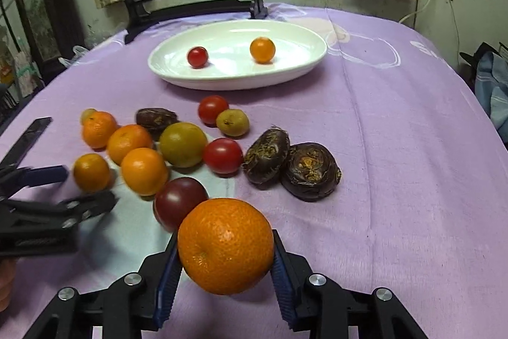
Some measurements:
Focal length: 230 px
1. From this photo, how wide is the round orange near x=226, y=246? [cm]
4.2cm
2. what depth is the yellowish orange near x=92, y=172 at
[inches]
6.9in
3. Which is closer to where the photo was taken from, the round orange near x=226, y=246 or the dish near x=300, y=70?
the round orange
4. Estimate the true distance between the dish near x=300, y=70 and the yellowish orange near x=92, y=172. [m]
0.229m
